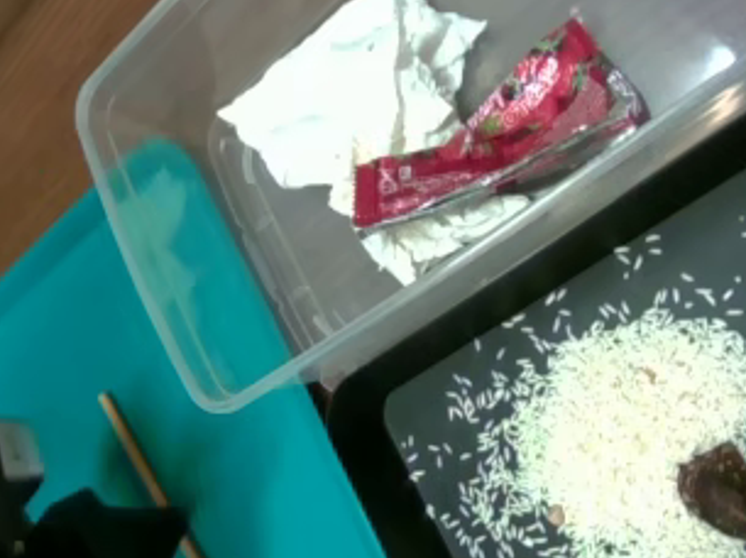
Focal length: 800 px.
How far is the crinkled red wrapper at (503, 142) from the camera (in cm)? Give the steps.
Physical size ~ 12.4 cm
Edge pixels: (378, 229), (614, 66)
Size in pixels = sqrt((614 - 378)**2 + (229 - 66)**2) = 287 px
Depth = focal length * physical size / size in pixels = 800 * 12.4 / 287 = 34.6 cm
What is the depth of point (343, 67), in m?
0.408
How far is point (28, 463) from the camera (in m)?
0.417
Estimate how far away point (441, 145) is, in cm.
35.9
